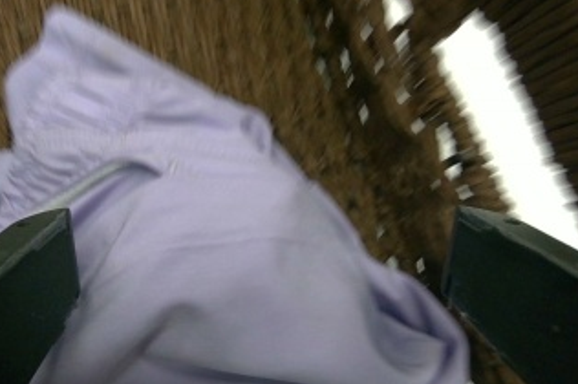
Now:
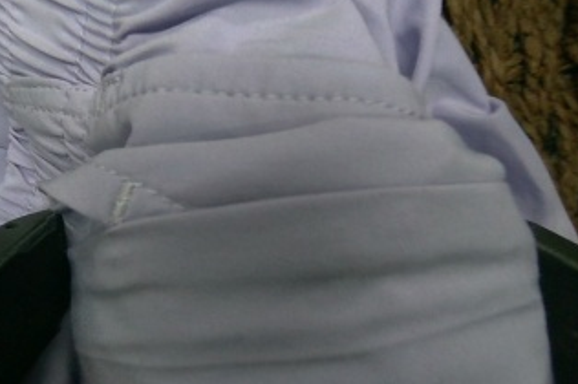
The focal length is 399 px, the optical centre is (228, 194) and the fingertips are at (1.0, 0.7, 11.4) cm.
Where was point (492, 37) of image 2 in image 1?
[310, 149]
